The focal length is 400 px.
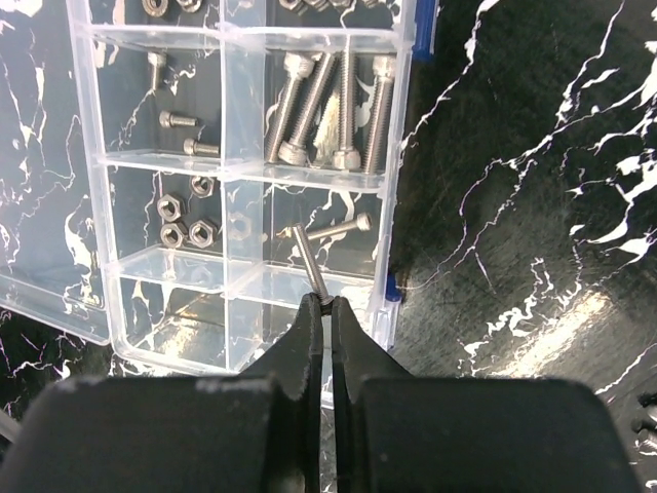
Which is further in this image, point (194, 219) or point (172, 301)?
point (172, 301)

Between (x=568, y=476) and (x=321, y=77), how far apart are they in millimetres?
167

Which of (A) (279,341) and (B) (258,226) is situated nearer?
(A) (279,341)

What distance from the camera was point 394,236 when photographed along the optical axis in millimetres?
189

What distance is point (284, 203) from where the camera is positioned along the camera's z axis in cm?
19.8

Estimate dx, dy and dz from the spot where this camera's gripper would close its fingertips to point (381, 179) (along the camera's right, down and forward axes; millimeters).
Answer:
(23, -50, 22)

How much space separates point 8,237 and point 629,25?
0.34 meters

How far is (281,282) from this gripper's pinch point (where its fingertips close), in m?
0.06

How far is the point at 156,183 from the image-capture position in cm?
21.1

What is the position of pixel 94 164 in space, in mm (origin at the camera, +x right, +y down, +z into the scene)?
(-104, -38, 174)

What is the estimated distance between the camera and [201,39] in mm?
172

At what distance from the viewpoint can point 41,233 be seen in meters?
0.24

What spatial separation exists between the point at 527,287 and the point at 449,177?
61 millimetres

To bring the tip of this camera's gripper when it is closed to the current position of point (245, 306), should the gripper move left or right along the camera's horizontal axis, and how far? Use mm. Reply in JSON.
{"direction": "left", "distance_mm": 40}

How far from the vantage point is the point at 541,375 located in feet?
0.63

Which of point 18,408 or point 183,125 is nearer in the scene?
point 183,125

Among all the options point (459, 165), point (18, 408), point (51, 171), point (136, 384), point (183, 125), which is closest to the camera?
point (136, 384)

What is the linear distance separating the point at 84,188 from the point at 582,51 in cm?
25.0

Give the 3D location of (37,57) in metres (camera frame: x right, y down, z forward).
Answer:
(-0.155, -0.102, 0.209)

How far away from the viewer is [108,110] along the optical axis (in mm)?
207

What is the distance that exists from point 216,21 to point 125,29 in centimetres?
3.9

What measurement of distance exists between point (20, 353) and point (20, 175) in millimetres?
134

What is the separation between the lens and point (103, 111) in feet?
0.68

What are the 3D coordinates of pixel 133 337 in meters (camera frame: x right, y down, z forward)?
(-0.122, 0.053, 0.245)

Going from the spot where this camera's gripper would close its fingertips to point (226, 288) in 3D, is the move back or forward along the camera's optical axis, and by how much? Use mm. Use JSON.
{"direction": "forward", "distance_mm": 24}

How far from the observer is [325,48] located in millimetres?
166

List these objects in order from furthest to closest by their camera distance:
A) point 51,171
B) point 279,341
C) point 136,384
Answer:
point 51,171
point 279,341
point 136,384
